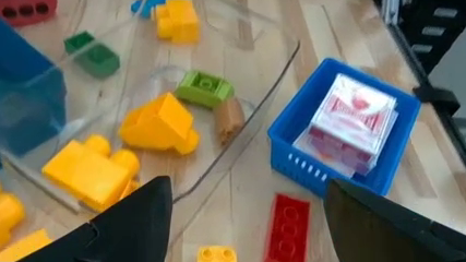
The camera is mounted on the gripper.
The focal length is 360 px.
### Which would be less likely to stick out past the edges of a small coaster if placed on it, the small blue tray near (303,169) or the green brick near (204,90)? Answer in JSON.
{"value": "the green brick"}

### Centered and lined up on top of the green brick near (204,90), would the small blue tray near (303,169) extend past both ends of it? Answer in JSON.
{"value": "yes"}

